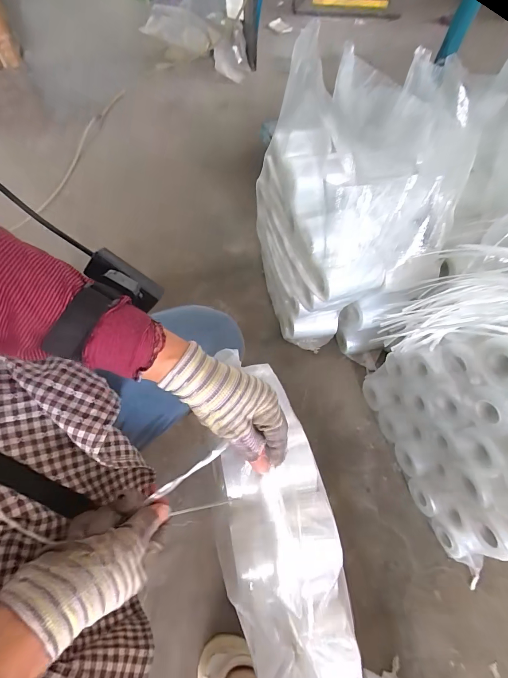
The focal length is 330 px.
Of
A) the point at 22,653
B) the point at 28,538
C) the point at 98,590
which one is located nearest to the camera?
the point at 22,653

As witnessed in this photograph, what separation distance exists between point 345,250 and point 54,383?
0.43 m

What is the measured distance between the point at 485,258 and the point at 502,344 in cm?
12.0

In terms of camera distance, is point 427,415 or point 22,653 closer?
point 22,653

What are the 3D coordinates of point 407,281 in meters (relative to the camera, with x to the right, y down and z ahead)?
(0.271, -0.101, 0.585)

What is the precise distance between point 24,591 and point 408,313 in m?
0.52

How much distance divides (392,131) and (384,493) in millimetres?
706

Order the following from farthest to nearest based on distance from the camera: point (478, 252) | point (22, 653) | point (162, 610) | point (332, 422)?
point (332, 422) → point (162, 610) → point (478, 252) → point (22, 653)

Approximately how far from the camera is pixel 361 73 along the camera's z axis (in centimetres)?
56.7

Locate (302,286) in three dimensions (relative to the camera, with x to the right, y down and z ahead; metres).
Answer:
(0.095, -0.102, 0.649)

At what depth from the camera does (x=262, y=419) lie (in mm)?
298

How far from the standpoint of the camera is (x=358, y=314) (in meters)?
0.71

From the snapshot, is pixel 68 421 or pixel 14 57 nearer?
pixel 68 421

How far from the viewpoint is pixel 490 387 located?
460 millimetres

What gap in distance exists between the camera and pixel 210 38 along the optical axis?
141.4 centimetres

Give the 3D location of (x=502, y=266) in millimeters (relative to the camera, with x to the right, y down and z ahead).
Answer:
(326, -96, 436)

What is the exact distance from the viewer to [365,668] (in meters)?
0.56

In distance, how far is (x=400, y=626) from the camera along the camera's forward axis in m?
0.60

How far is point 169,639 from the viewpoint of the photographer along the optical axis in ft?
2.01

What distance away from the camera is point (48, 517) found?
288 millimetres

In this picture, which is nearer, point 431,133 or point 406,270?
point 431,133

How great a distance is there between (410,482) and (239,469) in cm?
50.2

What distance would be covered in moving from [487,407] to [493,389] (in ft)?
0.10
